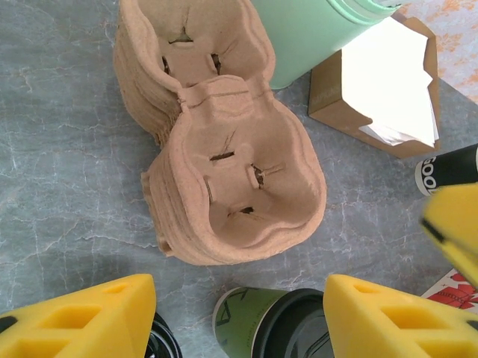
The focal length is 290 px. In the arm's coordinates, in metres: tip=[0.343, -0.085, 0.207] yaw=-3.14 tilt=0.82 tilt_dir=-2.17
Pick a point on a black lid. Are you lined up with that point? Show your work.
Black lid: at (293, 331)
Spot straight below the gripper: (127, 255)
Gap right in the picture: about 0.084 m
Gap up in the picture: about -0.045 m
Picture right, in the arm's axes = (cos(yaw), sin(yaw)) = (cos(-3.14), sin(-3.14)) = (-1.000, -0.002)
Picture up, in the arm's axes = (-sin(yaw), cos(yaw)) = (0.002, -1.000)
Move = gap right * picture right + gap up * picture up = 0.084 * (-1.000, -0.002) + (-0.045) * (0.002, -1.000) = (-0.084, 0.045) m
Goal = tip + move = (0.343, -0.085) + (-0.084, 0.045) = (0.259, -0.040) m
Length of the move = sqrt((-0.084)^2 + 0.045^2) = 0.095 m
Lined up (within 0.02 m)? 0.095 >= 0.02, so no
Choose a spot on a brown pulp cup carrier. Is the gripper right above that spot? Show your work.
Brown pulp cup carrier: at (234, 183)
Spot straight below the gripper: (127, 255)
Gap right in the picture: about 0.062 m
Gap up in the picture: about 0.057 m
Picture right, in the arm's axes = (cos(yaw), sin(yaw)) = (cos(-3.14), sin(-3.14)) = (-1.000, -0.002)
Picture up, in the arm's axes = (-sin(yaw), cos(yaw)) = (0.002, -1.000)
Move = gap right * picture right + gap up * picture up = 0.062 * (-1.000, -0.002) + 0.057 * (0.002, -1.000) = (-0.062, -0.057) m
Goal = tip + move = (0.343, -0.085) + (-0.062, -0.057) = (0.281, -0.142) m
Length of the move = sqrt((-0.062)^2 + (-0.057)^2) = 0.084 m
Lined up (within 0.02 m)? 0.084 >= 0.02, so no
